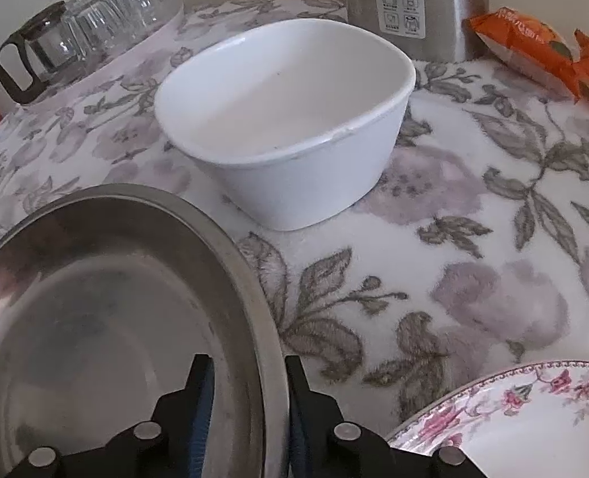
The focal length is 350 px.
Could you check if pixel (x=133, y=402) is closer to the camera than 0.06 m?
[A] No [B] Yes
A
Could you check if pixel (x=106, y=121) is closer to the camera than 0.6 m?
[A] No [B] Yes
B
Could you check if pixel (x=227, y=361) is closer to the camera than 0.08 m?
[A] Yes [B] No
B
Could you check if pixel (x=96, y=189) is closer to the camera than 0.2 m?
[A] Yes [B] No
A
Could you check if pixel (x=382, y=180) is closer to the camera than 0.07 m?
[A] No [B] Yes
A
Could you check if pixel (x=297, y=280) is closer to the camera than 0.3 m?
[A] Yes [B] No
A
